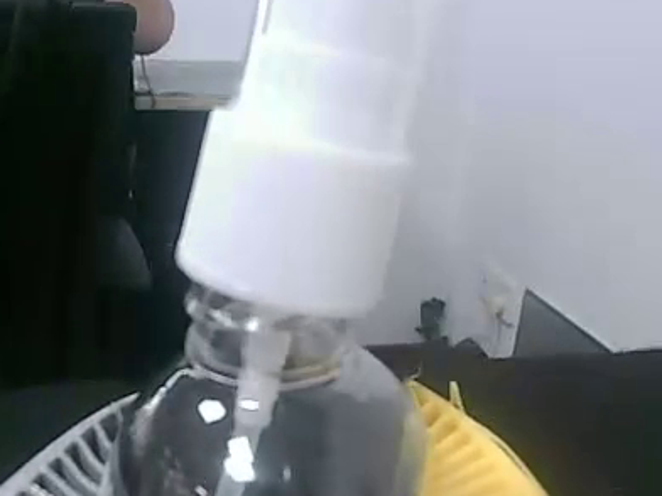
[INFO] the point at (448, 135) or the point at (546, 230) farther away: the point at (448, 135)
[INFO] more distant of the point at (294, 479) / the point at (588, 39): the point at (588, 39)
[INFO] range to the point at (514, 304): 1.39 m
[INFO] distance between the point at (588, 39) and the point at (223, 26): 0.73 m
[INFO] the point at (223, 26) observed depth: 1.56 m
[INFO] sensor-to-point at (488, 56) distance: 1.42 m
